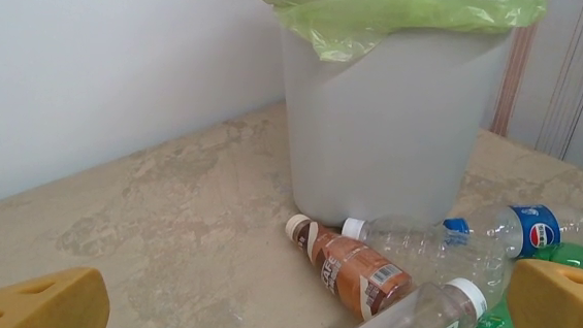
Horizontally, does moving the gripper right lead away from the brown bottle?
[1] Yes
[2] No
[2] No
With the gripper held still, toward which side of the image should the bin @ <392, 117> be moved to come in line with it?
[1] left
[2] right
[1] left
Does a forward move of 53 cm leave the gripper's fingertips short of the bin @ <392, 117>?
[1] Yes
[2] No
[2] No
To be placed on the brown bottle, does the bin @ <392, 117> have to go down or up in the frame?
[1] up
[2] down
[2] down
